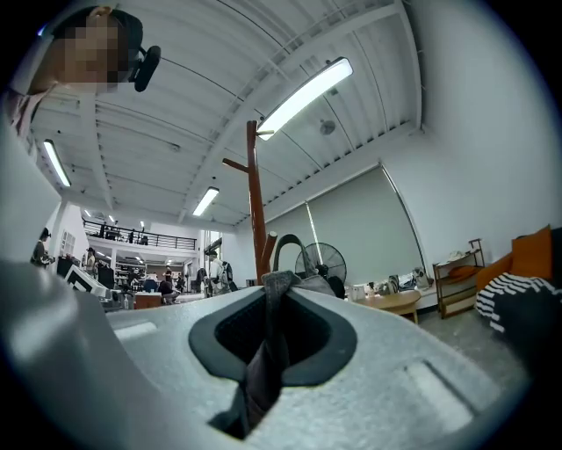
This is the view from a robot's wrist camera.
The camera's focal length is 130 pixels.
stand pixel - column 254, row 202
